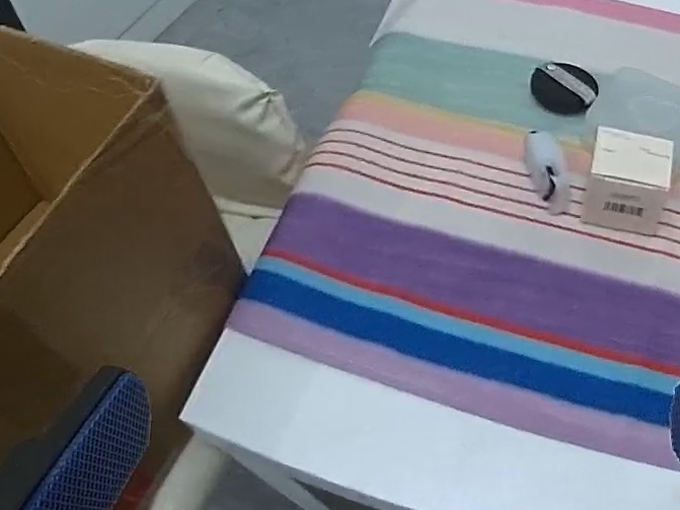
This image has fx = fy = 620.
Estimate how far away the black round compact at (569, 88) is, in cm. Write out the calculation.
Physical span ≈ 5.4 cm
Opposite edges: (530, 88), (598, 88)
Span in pixels = 598 − 530 = 68 px
Depth = focal length × physical span / span in pixels = 620 × 5.4 / 68 = 49.2 cm
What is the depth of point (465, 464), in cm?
31.4
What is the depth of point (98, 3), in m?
1.210
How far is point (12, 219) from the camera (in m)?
0.487
